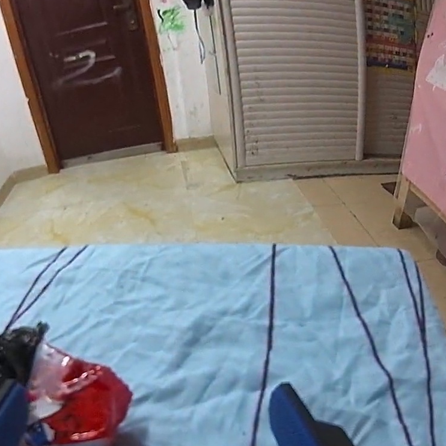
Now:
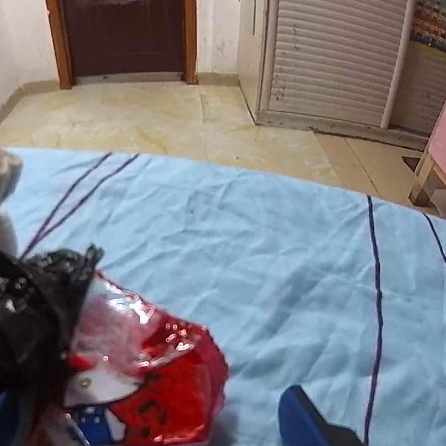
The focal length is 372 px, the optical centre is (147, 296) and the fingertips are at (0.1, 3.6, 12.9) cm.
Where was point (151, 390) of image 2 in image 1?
[69, 407]
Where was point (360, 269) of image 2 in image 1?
[254, 309]
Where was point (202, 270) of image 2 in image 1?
[127, 330]
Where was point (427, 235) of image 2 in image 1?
[329, 266]
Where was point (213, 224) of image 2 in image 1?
[136, 294]
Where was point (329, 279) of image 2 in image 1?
[224, 321]
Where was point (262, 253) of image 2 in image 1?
[172, 311]
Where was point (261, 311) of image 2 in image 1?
[168, 353]
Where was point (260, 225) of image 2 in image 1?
[172, 288]
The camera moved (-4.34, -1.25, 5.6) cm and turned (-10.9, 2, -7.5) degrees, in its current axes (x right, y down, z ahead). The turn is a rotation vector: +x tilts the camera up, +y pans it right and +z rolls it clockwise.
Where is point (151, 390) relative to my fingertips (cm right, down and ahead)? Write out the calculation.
Match in image 1: (69, 407)
Lens distortion: small
Corrected for the turn = (69, 407) rotated by (10.9, -2, 7.5) degrees = (49, 323)
Parallax in x = 49 − 151 = -102 px
Pixels from centre = 49 − 147 = -98 px
Depth = (focal length × move right − pixels from centre × move ahead) ÷ parallax = (372 × (-4.34) − (-98) × 5.6) ÷ (-102) = (-1614.48 − (-548.8)) ÷ (-102) = -1065.68 ÷ (-102) = 10.4 cm
Right of the camera = (x − centre x) × depth ÷ focal length = (151 − 147) × 10.4 ÷ 372 = 0.1 cm
Down from the camera = (y − centre y) × depth ÷ focal length = (390 − 296) × 10.4 ÷ 372 = 2.6 cm
Offset = (right, down, depth) − fingertips = (0.1, 2.6, 10.4) − (0.1, 3.6, 12.9) = (0.0, -1.0, -2.5) cm
If I closed now, would that point be between the fingertips? maybe
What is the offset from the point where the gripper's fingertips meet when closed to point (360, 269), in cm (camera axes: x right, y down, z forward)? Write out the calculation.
Match in image 1: (254, 309)
Lens distortion: too large to triangulate
Depth by eye ≈ 15.4 cm
Right of the camera ≈ 10.0 cm
Down from the camera ≈ -1.3 cm
Offset = (right, down, depth) − fingertips = (10.0, -1.3, 15.4) − (0.1, 3.6, 12.9) = (9.9, -4.9, 2.5) cm
If I closed now, would that point be between the fingertips? no
